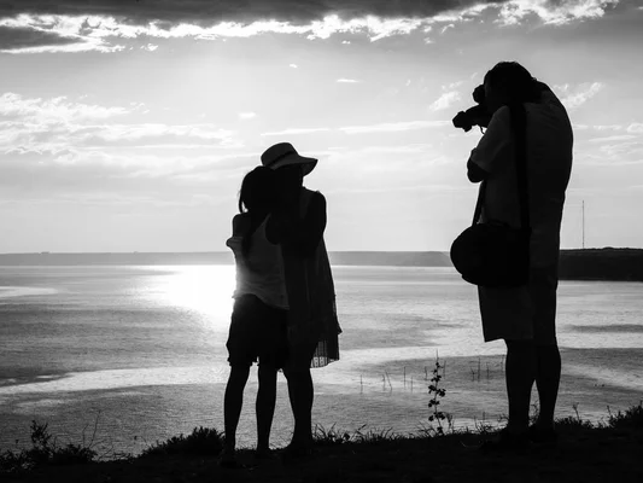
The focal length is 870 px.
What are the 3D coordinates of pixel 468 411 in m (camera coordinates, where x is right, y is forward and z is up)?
(2.02, 11.95, -2.32)

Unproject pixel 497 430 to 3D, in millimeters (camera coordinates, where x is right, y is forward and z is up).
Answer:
(1451, 7186, -1556)

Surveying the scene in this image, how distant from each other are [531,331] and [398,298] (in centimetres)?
4517

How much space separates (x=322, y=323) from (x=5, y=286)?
6994 centimetres

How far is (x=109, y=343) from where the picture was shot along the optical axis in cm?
2396

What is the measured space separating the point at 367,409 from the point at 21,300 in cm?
3999

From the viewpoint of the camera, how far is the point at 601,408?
1196cm

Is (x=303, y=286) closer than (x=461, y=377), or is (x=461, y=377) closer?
(x=303, y=286)

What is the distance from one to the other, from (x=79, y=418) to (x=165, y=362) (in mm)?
7387

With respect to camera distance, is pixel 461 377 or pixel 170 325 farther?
pixel 170 325

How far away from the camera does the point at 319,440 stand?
645 cm

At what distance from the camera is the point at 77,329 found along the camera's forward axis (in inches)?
1135

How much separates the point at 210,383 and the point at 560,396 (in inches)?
241

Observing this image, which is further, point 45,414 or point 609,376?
point 609,376

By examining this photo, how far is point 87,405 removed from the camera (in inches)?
522

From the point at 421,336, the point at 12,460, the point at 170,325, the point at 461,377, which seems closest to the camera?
the point at 12,460

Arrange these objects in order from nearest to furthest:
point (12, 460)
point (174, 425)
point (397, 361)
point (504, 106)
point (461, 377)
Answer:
point (504, 106) → point (12, 460) → point (174, 425) → point (461, 377) → point (397, 361)

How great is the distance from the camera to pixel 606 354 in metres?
19.7

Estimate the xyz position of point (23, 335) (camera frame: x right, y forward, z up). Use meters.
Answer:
(-9.17, 26.63, -2.88)

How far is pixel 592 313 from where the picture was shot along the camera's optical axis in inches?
1347

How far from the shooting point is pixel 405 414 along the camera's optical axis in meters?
11.7

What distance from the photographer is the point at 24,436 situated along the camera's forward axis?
10495mm

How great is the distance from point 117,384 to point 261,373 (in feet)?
36.4
